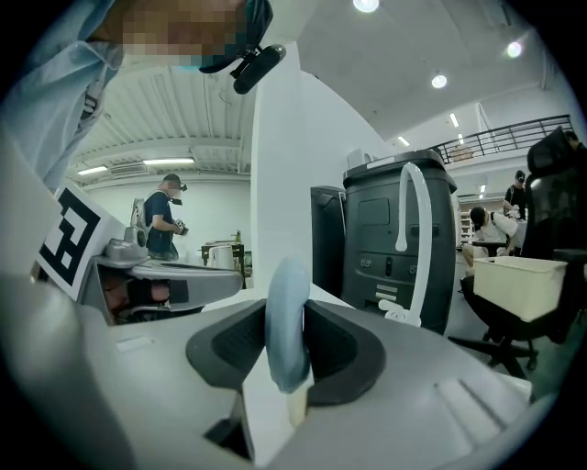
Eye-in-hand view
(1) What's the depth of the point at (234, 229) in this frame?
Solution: About 369 cm
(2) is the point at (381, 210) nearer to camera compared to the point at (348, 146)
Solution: Yes
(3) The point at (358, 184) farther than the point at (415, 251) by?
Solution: About 21 cm
